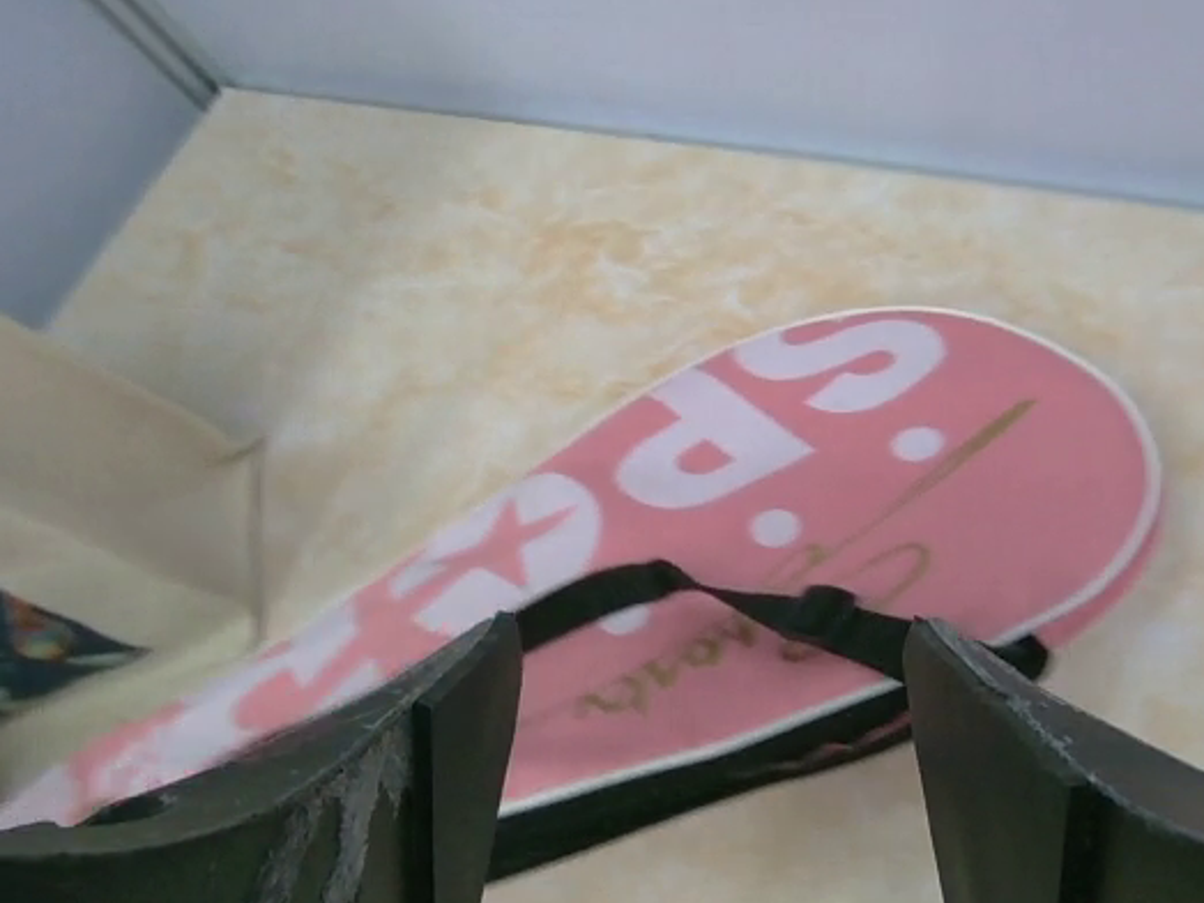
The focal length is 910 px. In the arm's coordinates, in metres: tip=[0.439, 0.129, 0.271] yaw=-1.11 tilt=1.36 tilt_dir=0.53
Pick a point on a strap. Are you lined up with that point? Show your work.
Strap: at (825, 616)
Where the gripper would land if it went straight down: (901, 844)
Offset right in the picture ≈ -0.004 m
Offset up in the picture ≈ 0.055 m
Picture right, in the arm's axes = (cos(yaw), sin(yaw)) = (cos(-1.11), sin(-1.11)) = (0.445, -0.896)
Picture up, in the arm's axes = (-sin(yaw), cos(yaw)) = (0.896, 0.445)
Move = offset right · picture right + offset up · picture up = -0.004 · (0.445, -0.896) + 0.055 · (0.896, 0.445) = (0.048, 0.028) m
New position = tip + move = (0.439, 0.129) + (0.048, 0.028) = (0.487, 0.157) m
Distance to move = √(0.048² + 0.028²) = 0.056 m
Lined up (within 0.02 m)? 0.056 ≥ 0.02, so no
